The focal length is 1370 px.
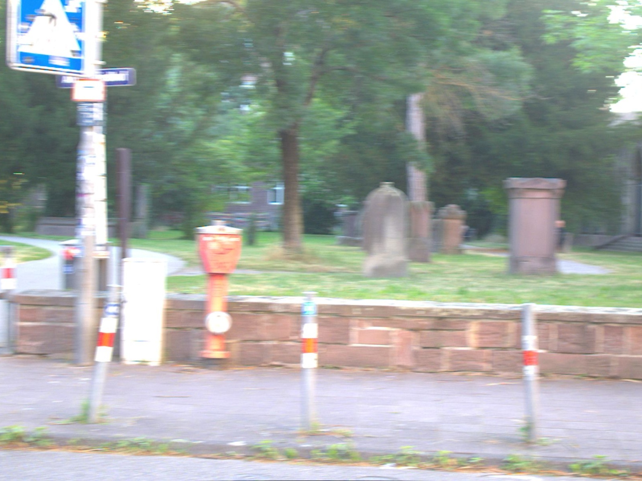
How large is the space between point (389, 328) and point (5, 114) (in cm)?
4322

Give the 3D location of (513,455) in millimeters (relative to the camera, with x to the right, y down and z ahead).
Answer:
(1278, 1419, 9144)

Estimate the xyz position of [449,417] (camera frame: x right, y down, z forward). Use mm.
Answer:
(967, 1323, 10380)

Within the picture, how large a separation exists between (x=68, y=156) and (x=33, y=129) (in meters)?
1.70

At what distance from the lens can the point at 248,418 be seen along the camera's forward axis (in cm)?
1018

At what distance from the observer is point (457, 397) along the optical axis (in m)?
11.3

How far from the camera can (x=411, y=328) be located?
478 inches

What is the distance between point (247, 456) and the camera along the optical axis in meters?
8.92

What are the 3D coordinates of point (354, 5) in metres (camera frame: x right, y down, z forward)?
(0.67, -4.63, 27.27)

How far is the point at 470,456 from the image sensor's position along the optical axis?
29.5 feet

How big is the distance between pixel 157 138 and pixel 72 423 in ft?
160

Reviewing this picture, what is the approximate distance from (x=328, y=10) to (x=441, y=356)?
15.5 metres

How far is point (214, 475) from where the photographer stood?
8527 millimetres

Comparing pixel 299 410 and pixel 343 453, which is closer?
pixel 343 453

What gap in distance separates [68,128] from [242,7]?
22347mm

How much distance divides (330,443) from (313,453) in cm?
29

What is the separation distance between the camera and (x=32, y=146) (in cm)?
5303

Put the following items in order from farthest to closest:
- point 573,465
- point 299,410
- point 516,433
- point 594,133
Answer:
point 594,133, point 299,410, point 516,433, point 573,465

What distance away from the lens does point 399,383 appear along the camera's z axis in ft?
39.1

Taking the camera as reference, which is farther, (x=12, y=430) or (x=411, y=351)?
(x=411, y=351)

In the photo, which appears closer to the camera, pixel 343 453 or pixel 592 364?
pixel 343 453

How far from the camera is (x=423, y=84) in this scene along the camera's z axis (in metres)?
28.3

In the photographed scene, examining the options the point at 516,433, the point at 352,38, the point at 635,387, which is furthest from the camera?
the point at 352,38
